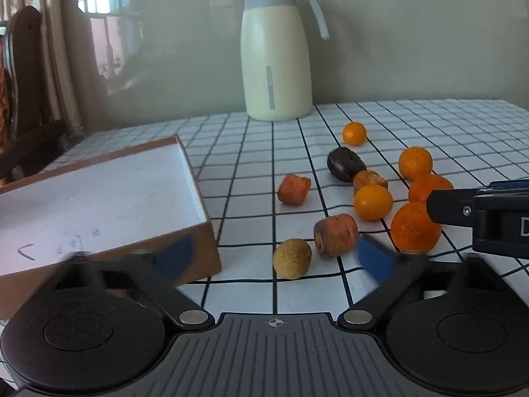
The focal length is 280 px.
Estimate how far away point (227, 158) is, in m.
0.386
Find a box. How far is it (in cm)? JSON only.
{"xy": [89, 199], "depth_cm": 30.0}
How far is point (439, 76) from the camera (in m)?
0.609
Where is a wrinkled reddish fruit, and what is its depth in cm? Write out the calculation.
Position in the image: (336, 234)
Edge pixels: (314, 241), (358, 230)
Size in pixels = sqrt((358 - 314)^2 + (241 - 230)^2) = 45 px
Real size ≈ 3.2 cm
Depth = focal length * real size / size in pixels = 280 * 3.2 / 45 = 19.9 cm
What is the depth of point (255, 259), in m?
0.205
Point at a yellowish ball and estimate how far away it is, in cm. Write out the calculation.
Position in the image: (292, 259)
Edge pixels: (273, 259), (311, 259)
Size in pixels = 311 - 273 = 38 px
Real size ≈ 2.6 cm
Depth = focal length * real size / size in pixels = 280 * 2.6 / 38 = 19.2 cm
